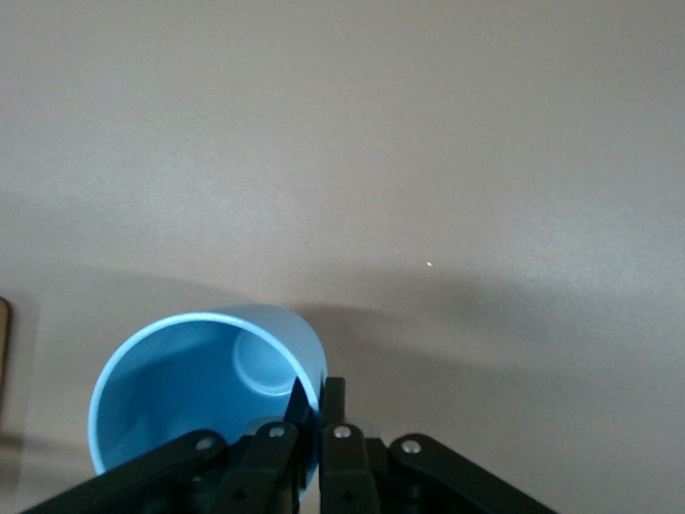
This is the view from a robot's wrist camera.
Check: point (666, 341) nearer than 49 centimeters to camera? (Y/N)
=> Y
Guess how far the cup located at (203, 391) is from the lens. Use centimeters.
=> 18.7 centimeters
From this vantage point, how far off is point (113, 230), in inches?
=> 10.7 inches
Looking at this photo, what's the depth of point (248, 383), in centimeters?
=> 21.7 centimeters
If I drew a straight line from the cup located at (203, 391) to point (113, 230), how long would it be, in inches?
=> 5.8 inches
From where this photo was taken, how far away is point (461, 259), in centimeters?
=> 27.8 centimeters
